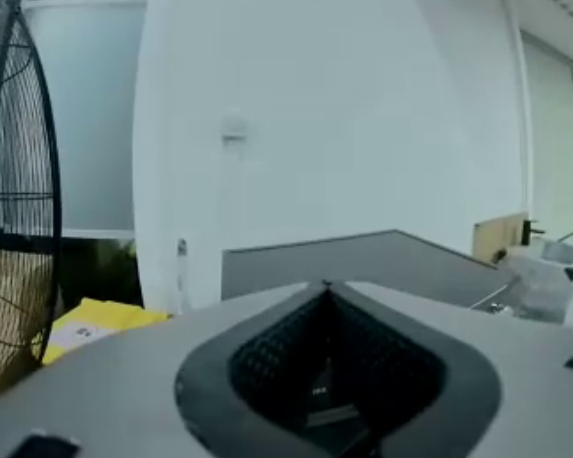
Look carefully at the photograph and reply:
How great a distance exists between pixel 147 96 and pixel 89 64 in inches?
24.13

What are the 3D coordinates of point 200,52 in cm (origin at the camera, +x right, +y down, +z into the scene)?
(-35.6, -65.8, 86.8)

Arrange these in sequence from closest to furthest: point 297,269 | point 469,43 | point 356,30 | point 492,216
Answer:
point 297,269
point 356,30
point 469,43
point 492,216

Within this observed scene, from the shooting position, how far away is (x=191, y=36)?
840 millimetres

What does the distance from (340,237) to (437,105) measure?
2.952ft

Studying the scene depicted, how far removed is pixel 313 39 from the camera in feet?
3.11

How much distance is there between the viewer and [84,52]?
101.8 cm

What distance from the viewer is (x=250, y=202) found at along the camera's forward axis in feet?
3.52

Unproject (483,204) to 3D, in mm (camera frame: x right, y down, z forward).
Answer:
(1241, -92, 1441)

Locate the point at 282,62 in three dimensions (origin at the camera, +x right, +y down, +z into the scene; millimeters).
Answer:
(-33, -670, 948)

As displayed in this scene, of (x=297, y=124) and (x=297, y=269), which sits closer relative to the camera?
(x=297, y=269)

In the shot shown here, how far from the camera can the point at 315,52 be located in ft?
3.16

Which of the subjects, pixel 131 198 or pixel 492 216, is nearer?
pixel 131 198

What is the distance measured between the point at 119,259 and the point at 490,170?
2.34 m

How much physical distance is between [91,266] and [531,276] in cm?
254.7

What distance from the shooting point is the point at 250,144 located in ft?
3.33

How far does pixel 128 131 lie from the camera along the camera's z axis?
3.884 ft

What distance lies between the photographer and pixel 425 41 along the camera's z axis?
1.07 m

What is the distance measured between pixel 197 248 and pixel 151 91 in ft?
2.05

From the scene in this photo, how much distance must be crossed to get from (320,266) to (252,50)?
33.78 inches

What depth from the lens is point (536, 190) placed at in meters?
1.85

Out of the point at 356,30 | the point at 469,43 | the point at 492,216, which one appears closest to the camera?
the point at 356,30

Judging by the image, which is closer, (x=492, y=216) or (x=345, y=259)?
(x=345, y=259)
